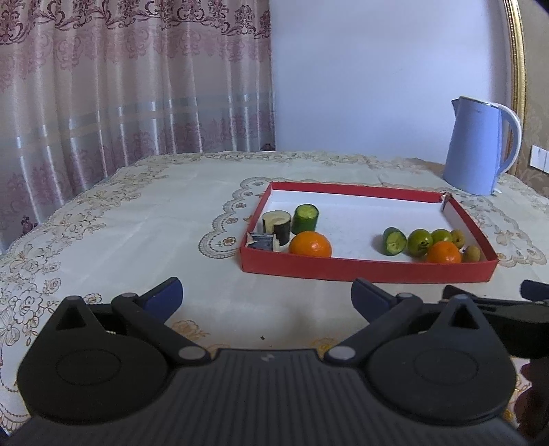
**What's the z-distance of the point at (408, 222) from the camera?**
13.9 inches

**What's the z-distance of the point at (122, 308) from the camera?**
3.1 inches

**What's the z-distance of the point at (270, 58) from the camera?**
47.6 inches

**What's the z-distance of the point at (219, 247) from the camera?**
12.6 inches

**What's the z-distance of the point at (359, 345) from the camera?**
2.5 inches

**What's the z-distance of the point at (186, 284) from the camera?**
10.2 inches

